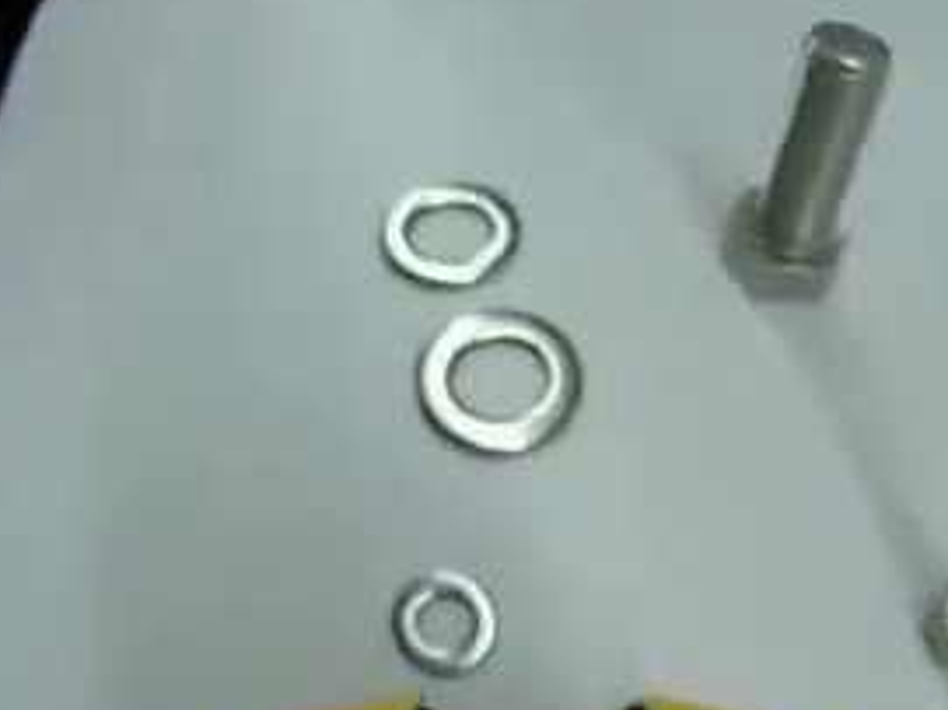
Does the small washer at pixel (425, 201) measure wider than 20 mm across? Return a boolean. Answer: true
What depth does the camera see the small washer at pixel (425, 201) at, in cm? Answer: 19.6 cm
